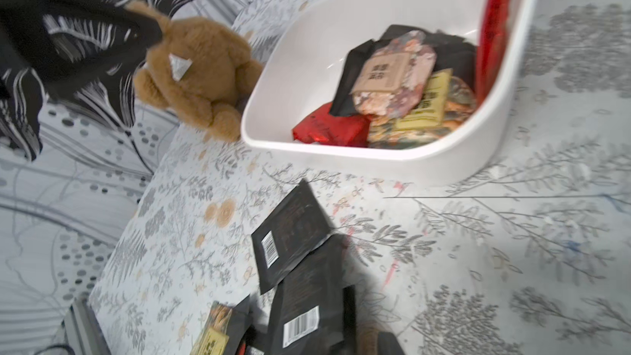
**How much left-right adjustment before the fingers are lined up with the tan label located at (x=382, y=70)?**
right: 2.5 centimetres

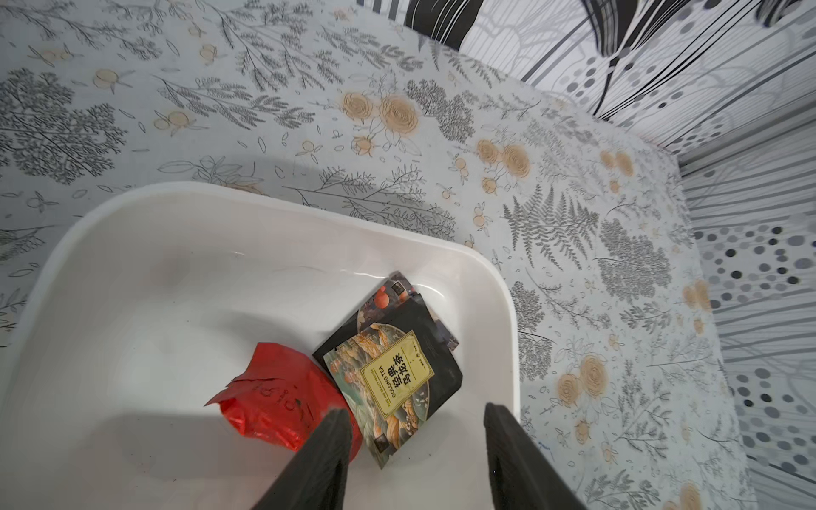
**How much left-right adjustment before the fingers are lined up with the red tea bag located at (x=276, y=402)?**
left: 7.1 centimetres

